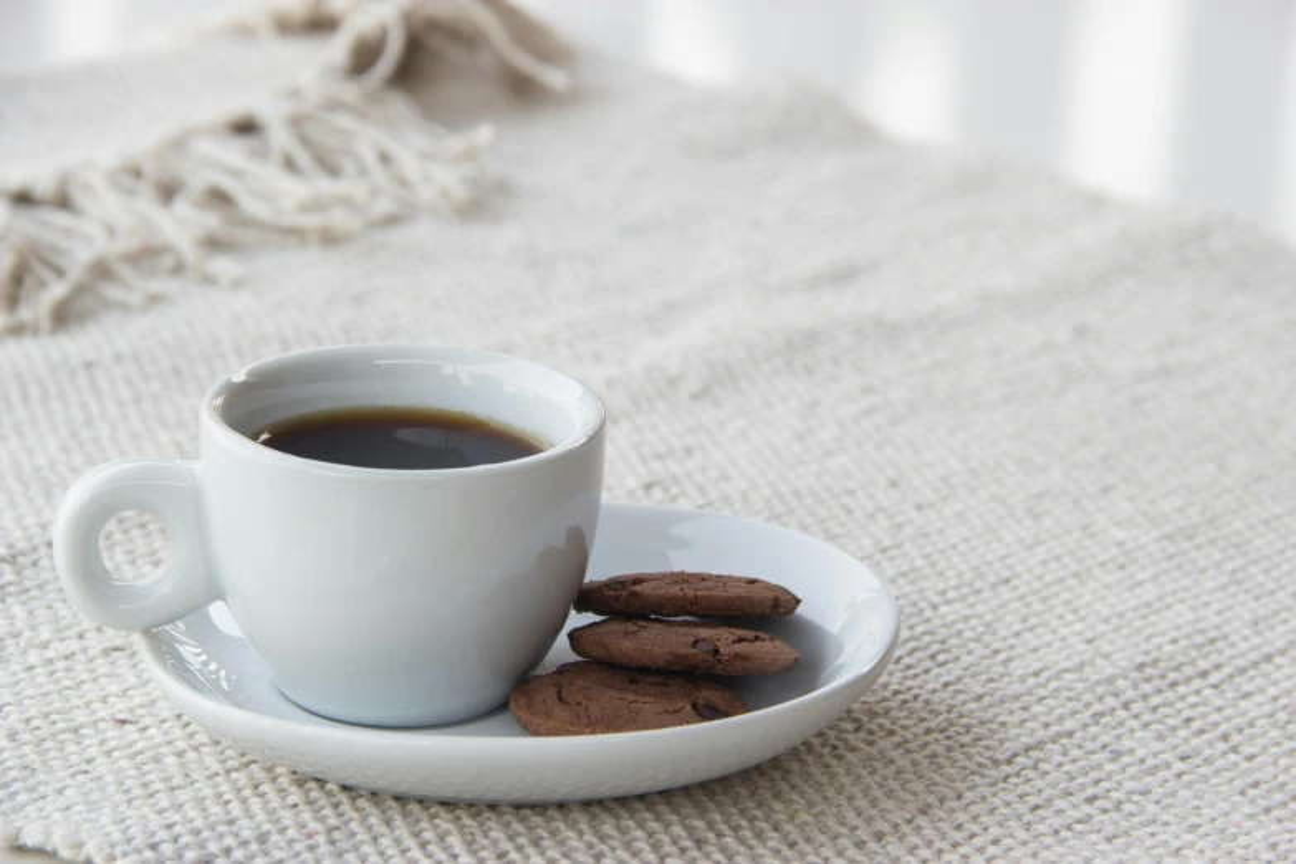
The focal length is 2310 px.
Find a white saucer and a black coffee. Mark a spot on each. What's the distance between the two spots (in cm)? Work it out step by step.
White saucer: pixel (581, 762), depth ≈ 42.1 cm
Black coffee: pixel (398, 437), depth ≈ 47.9 cm
Difference across the image ≈ 7.1 cm
Depth difference = 47.9 − 42.1 = 5.8 cm
Distance = √(difference across the image² + depth difference²) = √(7.1² + 5.8²) = 9.2 cm
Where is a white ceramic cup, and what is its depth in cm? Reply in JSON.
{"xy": [361, 535], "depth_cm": 43.5}
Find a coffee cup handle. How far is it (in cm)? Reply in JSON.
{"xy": [181, 545], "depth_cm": 46.4}
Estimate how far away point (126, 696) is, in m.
0.496
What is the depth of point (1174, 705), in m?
0.516
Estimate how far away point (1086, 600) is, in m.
0.567
